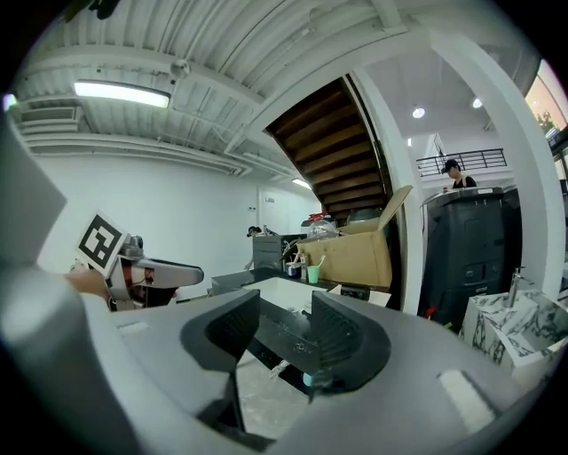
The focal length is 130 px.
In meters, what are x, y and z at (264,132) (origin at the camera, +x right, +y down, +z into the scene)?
(-0.315, -1.337, 1.708)

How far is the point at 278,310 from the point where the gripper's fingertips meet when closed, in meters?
0.443

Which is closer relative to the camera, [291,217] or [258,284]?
[258,284]

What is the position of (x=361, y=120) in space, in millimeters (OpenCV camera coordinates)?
(901, -1259, 1243)

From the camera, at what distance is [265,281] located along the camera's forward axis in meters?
0.856

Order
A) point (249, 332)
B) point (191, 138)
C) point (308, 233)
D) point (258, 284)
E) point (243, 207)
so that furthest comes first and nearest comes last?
point (243, 207) → point (191, 138) → point (308, 233) → point (258, 284) → point (249, 332)

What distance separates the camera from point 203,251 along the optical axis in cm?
220.1

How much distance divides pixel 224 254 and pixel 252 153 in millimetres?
2027

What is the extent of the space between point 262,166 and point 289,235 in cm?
190.8

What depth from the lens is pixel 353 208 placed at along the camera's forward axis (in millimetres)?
2480

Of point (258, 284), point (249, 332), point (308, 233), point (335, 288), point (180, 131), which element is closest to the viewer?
point (249, 332)

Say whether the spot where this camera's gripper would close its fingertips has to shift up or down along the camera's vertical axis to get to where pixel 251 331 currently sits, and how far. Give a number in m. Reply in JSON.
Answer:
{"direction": "down", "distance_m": 0.036}

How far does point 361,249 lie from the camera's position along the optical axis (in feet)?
2.025

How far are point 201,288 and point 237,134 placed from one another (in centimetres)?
261.7

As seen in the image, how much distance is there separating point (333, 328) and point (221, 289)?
32.67 inches

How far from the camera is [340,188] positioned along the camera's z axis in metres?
2.249

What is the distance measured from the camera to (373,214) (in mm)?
1416

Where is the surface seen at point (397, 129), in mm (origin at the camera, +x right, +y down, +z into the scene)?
(730, -634, 619)

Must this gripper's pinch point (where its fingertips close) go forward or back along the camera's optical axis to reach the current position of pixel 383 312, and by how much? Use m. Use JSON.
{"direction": "back", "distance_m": 0.047}

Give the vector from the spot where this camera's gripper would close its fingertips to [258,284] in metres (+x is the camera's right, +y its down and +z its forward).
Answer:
(-0.175, 0.336, 0.717)

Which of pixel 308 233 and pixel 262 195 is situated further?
pixel 262 195

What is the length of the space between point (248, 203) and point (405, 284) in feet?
9.752

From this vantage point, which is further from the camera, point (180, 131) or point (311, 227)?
point (180, 131)

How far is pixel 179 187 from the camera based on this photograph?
1964 millimetres

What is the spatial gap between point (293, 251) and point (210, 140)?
241.8 centimetres

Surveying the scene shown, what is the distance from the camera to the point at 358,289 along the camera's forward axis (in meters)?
0.464

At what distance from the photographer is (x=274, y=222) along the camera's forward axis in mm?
3479
